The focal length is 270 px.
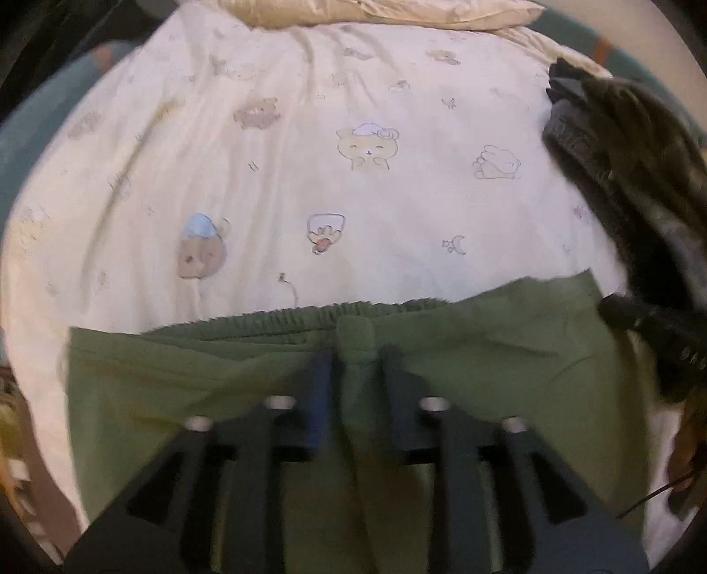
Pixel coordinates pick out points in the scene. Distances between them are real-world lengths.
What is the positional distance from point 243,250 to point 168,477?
149 mm

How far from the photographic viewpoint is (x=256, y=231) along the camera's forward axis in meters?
0.178

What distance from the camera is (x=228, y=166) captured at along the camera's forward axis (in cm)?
20.1

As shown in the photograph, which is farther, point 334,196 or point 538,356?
point 334,196

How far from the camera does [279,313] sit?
0.139m

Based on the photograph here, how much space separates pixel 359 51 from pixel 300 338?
0.435 meters

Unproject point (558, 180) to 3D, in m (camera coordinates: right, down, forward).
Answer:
(0.199, -0.102, 0.197)

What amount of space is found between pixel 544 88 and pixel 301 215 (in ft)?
1.549

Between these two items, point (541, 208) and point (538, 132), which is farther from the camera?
point (538, 132)

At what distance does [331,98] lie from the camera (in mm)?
246

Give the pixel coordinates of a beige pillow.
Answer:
(376, 13)

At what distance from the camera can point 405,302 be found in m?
0.156

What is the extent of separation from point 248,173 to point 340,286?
0.125 meters

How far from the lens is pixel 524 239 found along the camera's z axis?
174 millimetres

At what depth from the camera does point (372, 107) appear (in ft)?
0.775

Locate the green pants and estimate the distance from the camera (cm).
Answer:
(486, 375), 12.0 cm

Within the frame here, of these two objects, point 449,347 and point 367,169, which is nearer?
point 449,347

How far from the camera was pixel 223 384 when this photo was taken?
112 mm

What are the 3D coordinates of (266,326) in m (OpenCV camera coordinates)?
(-0.046, 0.022, 0.136)
